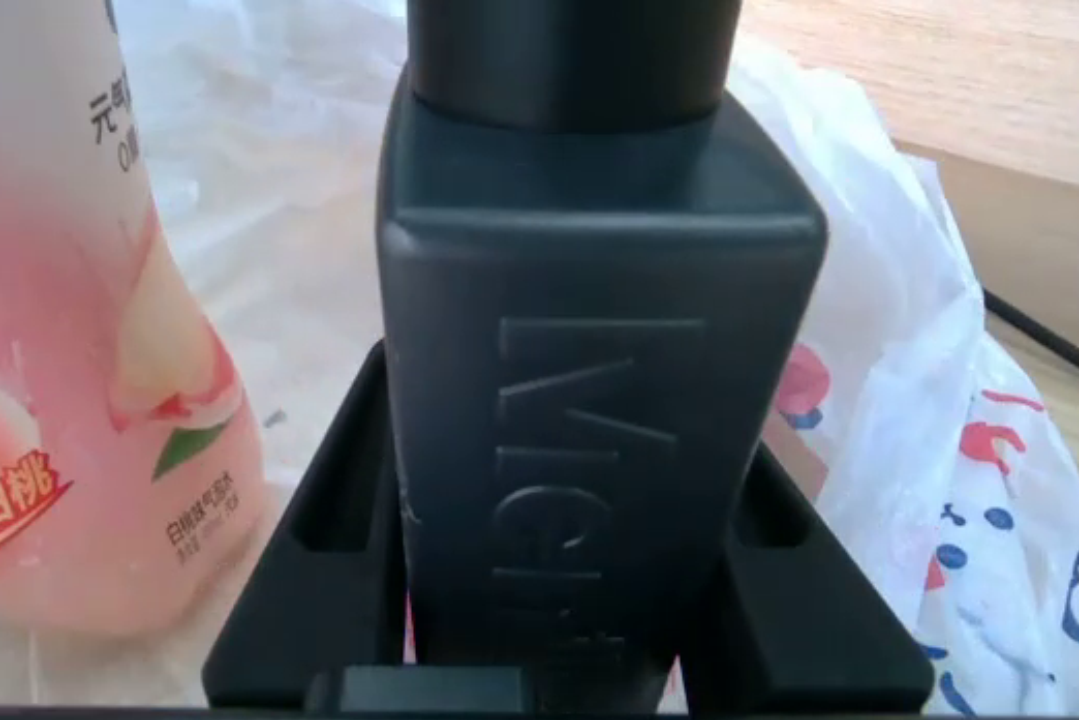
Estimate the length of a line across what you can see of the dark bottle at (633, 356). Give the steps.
Physical size ≈ 3.4 cm
Endpoints: (389, 356), (786, 356)
Size in pixels = 786 - 389 = 397 px
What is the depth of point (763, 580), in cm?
7.8
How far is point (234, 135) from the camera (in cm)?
20.9
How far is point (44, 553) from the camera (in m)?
0.120
